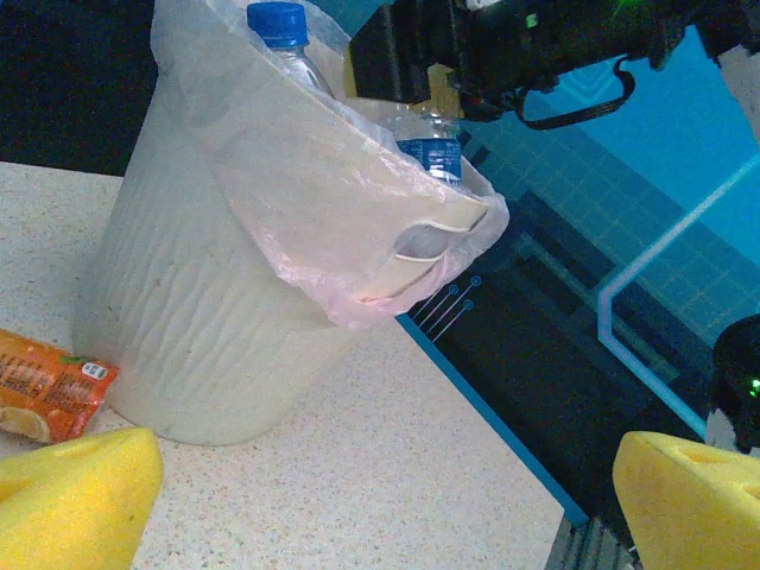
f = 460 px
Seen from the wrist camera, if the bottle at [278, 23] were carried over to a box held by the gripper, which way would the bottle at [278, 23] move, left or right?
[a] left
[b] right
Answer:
[b]
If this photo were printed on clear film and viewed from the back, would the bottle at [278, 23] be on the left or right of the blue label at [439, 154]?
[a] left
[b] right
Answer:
[b]
